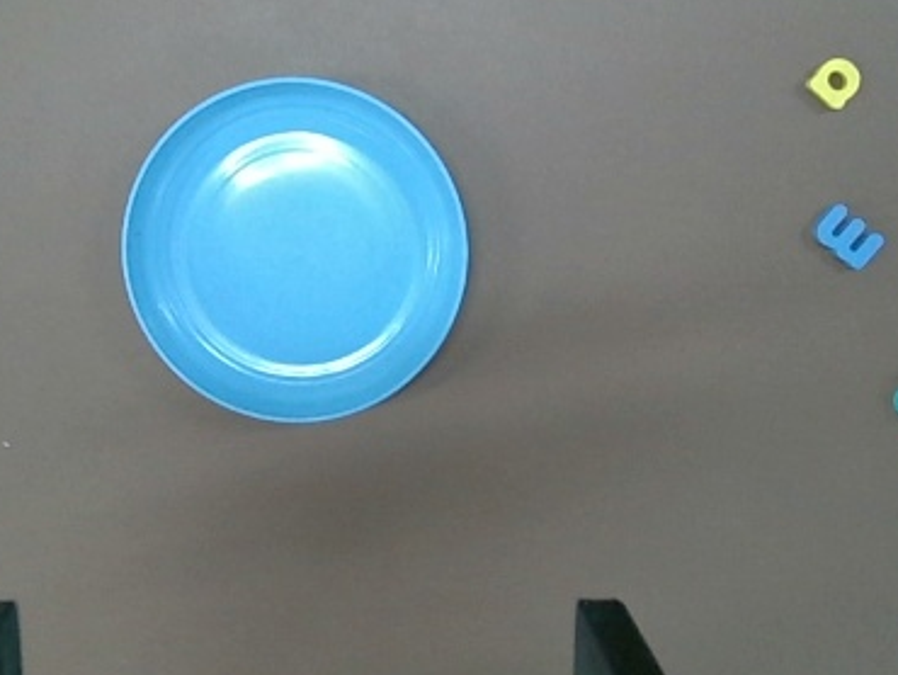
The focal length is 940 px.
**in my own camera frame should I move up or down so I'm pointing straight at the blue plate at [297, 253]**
Up

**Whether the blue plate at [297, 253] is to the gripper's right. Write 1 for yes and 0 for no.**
0

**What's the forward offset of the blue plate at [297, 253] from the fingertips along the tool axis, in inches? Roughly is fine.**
16 in

